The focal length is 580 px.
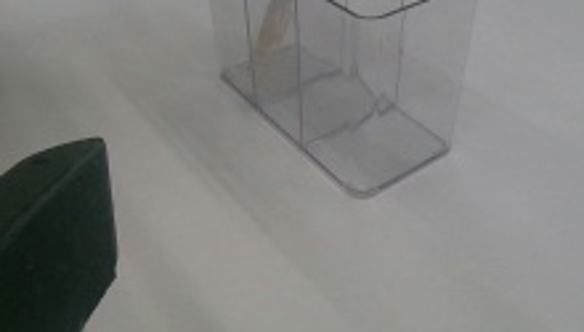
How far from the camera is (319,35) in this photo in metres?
0.22

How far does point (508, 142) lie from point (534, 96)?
0.04 meters

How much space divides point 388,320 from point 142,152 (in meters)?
0.14

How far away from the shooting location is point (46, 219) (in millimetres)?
73

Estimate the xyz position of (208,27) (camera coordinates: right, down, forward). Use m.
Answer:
(-0.053, -0.089, 0.367)

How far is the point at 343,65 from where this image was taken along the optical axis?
21.2 cm

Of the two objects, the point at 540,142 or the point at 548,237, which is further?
the point at 540,142

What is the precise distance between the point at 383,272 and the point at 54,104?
0.646ft

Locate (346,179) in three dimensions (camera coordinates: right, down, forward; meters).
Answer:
(0.024, 0.005, 0.250)

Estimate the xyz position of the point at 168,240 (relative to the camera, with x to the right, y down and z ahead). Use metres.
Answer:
(-0.049, 0.029, 0.236)

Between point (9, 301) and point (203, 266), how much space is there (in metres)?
0.16

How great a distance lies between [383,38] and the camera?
0.20 meters

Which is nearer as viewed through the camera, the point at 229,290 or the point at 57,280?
the point at 57,280

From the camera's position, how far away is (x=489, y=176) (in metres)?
0.26

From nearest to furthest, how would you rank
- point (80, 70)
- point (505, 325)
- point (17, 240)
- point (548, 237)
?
1. point (17, 240)
2. point (505, 325)
3. point (548, 237)
4. point (80, 70)

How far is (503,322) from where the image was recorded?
0.668ft

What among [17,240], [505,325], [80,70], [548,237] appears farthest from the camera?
[80,70]

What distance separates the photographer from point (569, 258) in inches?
8.80

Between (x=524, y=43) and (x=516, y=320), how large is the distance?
0.654 ft

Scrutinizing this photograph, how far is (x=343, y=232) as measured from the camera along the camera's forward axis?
0.777ft

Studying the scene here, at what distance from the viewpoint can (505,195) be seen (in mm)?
249
